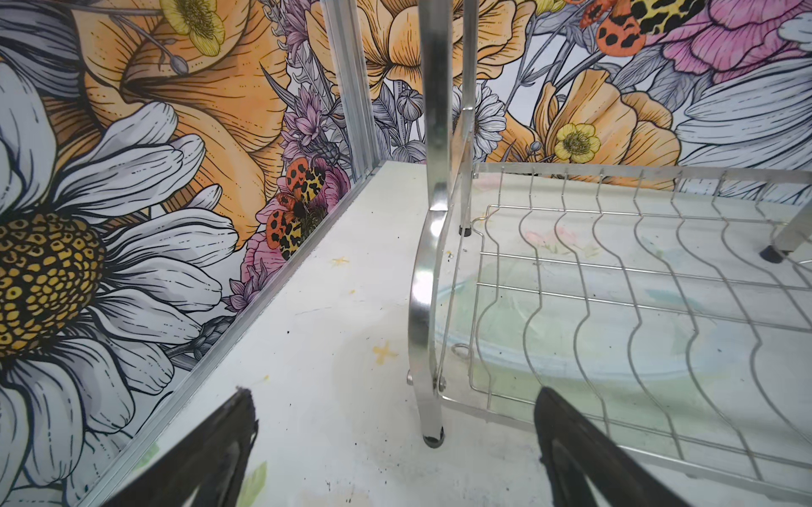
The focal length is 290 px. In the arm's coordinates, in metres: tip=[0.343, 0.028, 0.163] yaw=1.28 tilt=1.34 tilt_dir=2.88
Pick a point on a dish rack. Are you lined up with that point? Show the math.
Dish rack: pixel (632, 296)
Where the gripper would land if it went straight down: below the picture
Gap right in the picture ≈ 0.220 m
Gap up in the picture ≈ 0.142 m
Picture right, in the arm's axes = (cos(yaw), sin(yaw)) = (cos(1.28), sin(1.28)) = (0.287, 0.958)
Picture up, in the arm's axes = (-sin(yaw), cos(yaw)) = (-0.958, 0.287)
Move = gap right × picture right + gap up × picture up = 0.220 × (0.287, 0.958) + 0.142 × (-0.958, 0.287) = (-0.073, 0.252) m
Goal = tip + move = (0.343, 0.028) + (-0.073, 0.252) = (0.270, 0.280) m
Length of the move = √((-0.073)² + 0.252²) = 0.262 m
Lined up (within 0.02 m)? 0.262 ≥ 0.02, so no
